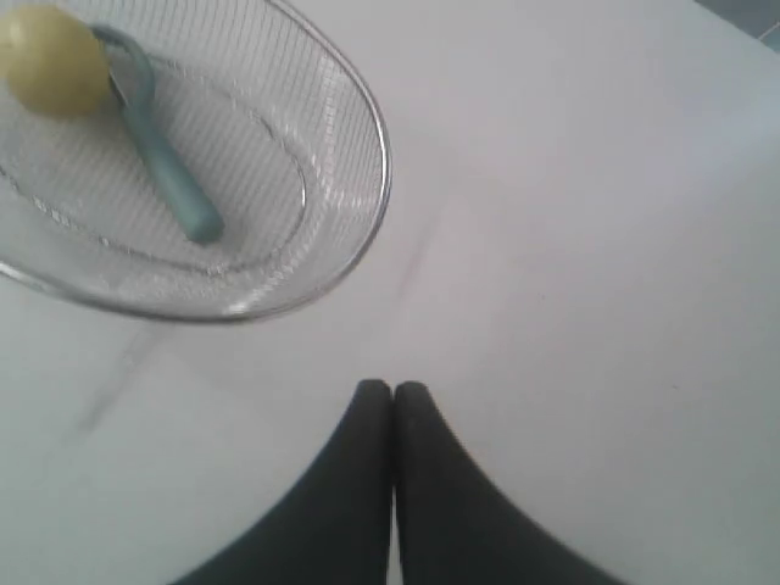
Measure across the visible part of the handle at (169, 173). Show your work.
Real size ≈ 2.1 cm
Endpoints: (156, 183), (184, 164)
Size in the image = √((184 − 156)² + (183 − 164)²) = 34 px
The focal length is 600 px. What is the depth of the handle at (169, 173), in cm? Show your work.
Depth = focal length × real size / size in the image = 600 × 2.1 / 34 = 37.1 cm
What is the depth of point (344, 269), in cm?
33.9
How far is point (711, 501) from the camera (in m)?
0.419
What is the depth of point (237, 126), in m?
0.419
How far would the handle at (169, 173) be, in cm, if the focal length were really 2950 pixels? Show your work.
Depth = focal length × real size / size in the image = 2950 × 2.1 / 34 = 182.2 cm
